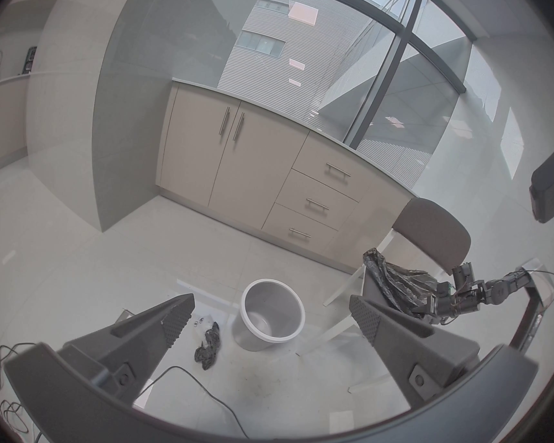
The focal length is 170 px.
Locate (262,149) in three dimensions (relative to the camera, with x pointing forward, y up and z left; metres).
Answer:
(0.818, 0.376, 0.075)

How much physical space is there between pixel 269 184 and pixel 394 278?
29.45 inches

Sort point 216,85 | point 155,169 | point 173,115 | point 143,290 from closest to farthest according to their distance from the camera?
1. point 143,290
2. point 173,115
3. point 155,169
4. point 216,85

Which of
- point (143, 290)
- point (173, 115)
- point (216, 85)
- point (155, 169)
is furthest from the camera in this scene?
point (216, 85)

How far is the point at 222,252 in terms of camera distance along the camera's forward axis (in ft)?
3.092

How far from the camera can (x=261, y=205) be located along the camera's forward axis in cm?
98.9

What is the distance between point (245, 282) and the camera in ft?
2.764

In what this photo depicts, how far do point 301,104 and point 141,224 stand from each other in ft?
4.573

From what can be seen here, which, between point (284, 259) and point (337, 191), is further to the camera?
point (284, 259)

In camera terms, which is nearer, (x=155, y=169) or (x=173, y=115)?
(x=173, y=115)

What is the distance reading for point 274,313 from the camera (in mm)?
667

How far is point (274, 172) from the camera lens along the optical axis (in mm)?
881

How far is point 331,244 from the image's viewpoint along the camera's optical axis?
1.105 meters

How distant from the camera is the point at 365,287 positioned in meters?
0.520

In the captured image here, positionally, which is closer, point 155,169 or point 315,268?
point 155,169

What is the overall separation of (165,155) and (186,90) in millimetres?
398

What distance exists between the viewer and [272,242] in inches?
47.09

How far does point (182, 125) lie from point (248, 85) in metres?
0.698

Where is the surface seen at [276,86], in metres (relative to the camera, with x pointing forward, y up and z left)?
(1.066, 1.043, -0.007)

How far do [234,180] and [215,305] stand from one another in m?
0.661

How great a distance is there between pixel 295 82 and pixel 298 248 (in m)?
1.270

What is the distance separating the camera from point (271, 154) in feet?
2.720

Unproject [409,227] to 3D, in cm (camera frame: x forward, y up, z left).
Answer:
(60.6, -2.8, -56.6)
